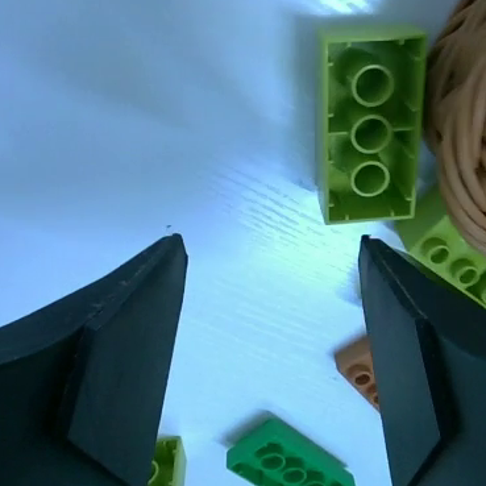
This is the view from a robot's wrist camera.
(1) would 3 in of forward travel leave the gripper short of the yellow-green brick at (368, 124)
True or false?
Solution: False.
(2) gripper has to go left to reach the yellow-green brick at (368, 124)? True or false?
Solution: False.
